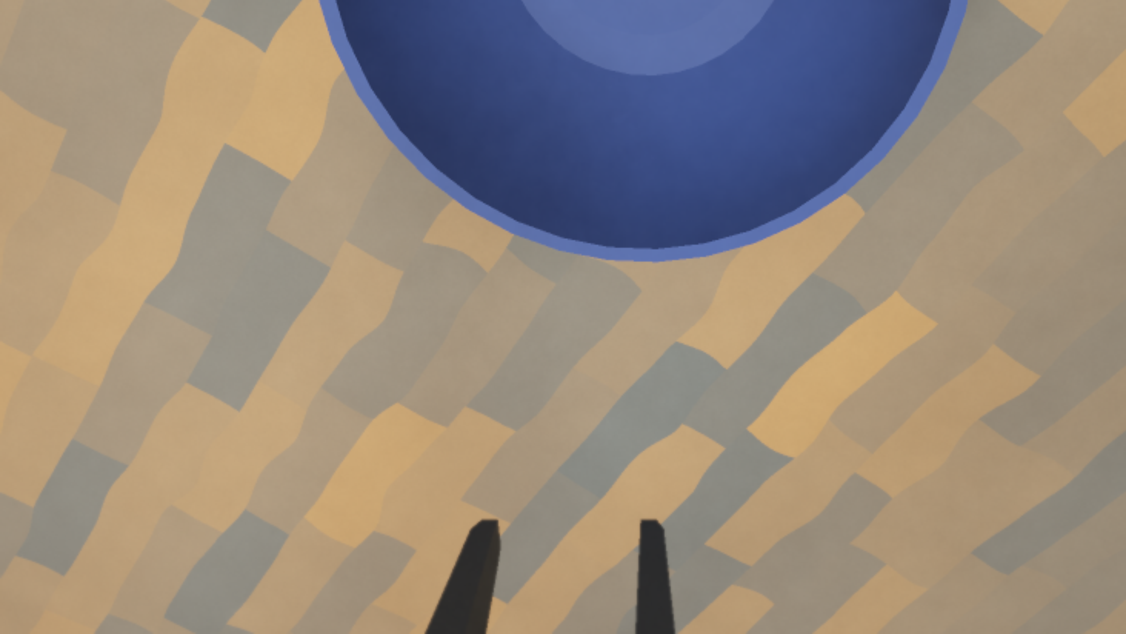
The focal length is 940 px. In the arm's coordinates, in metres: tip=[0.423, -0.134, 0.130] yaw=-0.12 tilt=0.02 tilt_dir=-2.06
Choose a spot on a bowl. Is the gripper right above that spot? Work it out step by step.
Bowl: at (643, 51)
Spot straight below the gripper: (627, 97)
Error right in the image ~ 0.003 m
Error up in the image ~ 0.009 m
Image right, in the arm's axes = (cos(yaw), sin(yaw)) = (cos(-0.12), sin(-0.12)) = (0.993, -0.120)
Image up, in the arm's axes = (-sin(yaw), cos(yaw)) = (0.120, 0.993)
Move = error right * image right + error up * image up = 0.003 * (0.993, -0.120) + 0.009 * (0.120, 0.993) = (0.004, 0.009) m
Goal = tip + move = (0.423, -0.134) + (0.004, 0.009) = (0.427, -0.125) m
Length of the move = sqrt(0.004**2 + 0.009**2) = 0.010 m
Lined up (within 0.02 m)? 0.010 < 0.02, so yes
